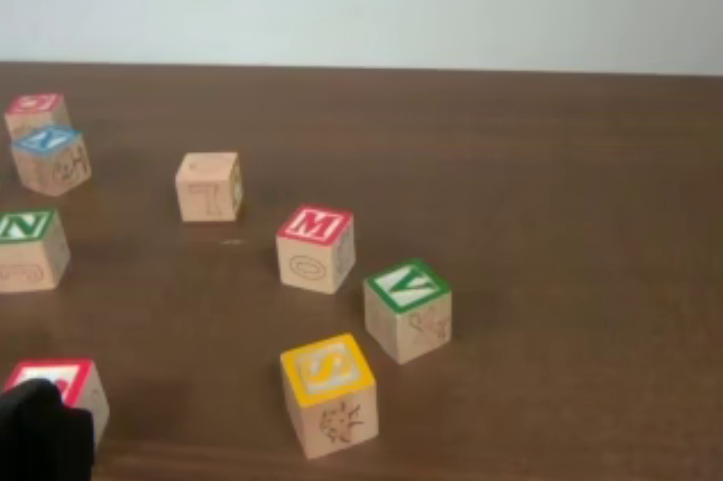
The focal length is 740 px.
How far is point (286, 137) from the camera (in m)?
0.522
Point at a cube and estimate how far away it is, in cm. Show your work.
Pixel: (23, 240)
Opposite edges: (21, 213), (29, 291)
Size in the image = √((29 - 21)² + (291 - 213)²) = 78 px
True size ≈ 4.0 cm
Depth = focal length × true size / size in the image = 740 × 4.0 / 78 = 37.9 cm
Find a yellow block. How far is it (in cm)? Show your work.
Pixel: (329, 372)
Opposite edges: (289, 381), (363, 359)
Size in the image = √((363 - 289)² + (381 - 359)²) = 77 px
True size ≈ 3.0 cm
Depth = focal length × true size / size in the image = 740 × 3.0 / 77 = 28.8 cm
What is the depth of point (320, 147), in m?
0.509
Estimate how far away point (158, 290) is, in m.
0.379
